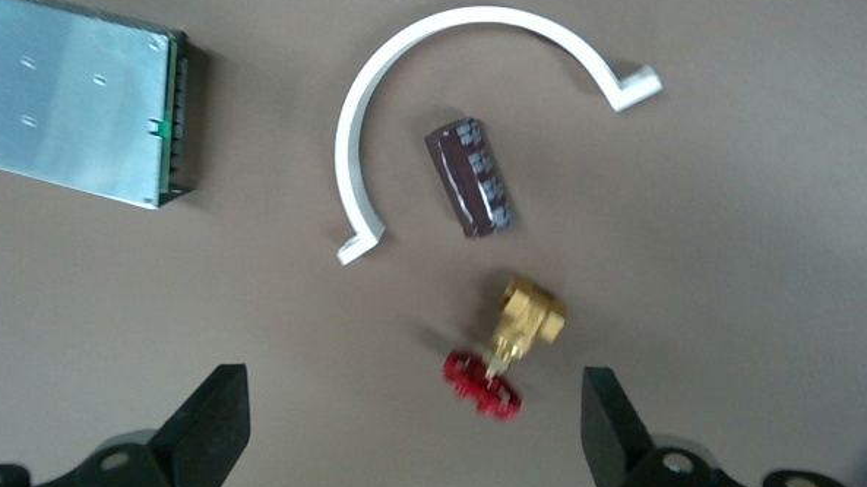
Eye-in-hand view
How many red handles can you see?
There is one red handle.
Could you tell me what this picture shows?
Seen from above, a metal box, a white curved piece, a dark cylinder and a brass valve with a red handle lie on a plain greyish-brown surface, with two black gripper fingers at the bottom edge.
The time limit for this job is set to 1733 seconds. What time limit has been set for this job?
The time limit is 1733 seconds.
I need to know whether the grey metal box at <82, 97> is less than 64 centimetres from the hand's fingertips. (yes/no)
Yes.
